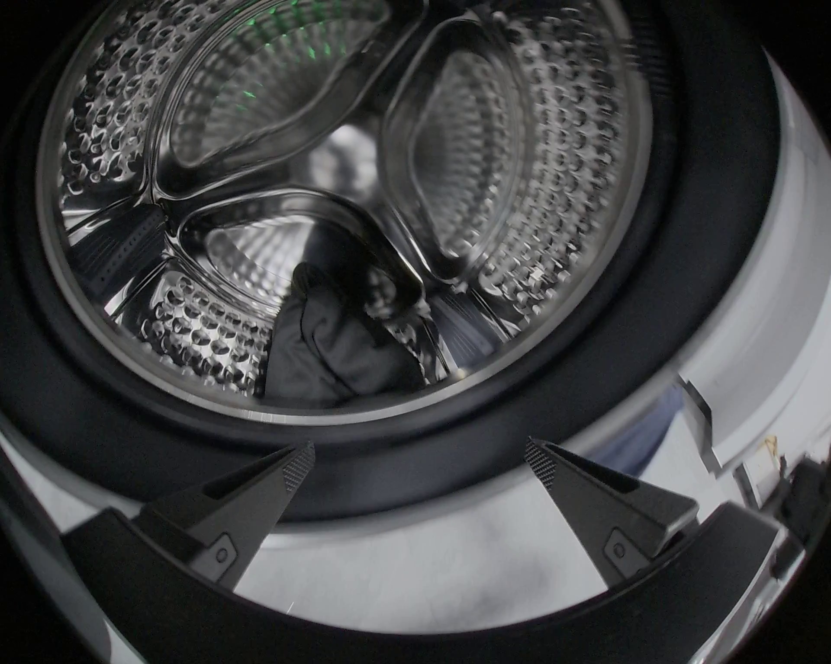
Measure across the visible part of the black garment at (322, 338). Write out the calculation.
Physical size ≈ 14.7 cm
Edge pixels: (273, 331), (409, 352)
Size in the image = √((409 - 273)² + (352 - 331)²) = 138 px
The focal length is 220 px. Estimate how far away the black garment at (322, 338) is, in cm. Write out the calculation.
Distance from the camera = focal length × physical size / size in the image = 220 × 14.7 / 138 = 23.4 cm
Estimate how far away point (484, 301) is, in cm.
34.3
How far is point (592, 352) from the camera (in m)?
0.113
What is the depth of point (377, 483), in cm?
12.6
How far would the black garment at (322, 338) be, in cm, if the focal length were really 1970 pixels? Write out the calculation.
Distance from the camera = focal length × physical size / size in the image = 1970 × 14.7 / 138 = 209.8 cm
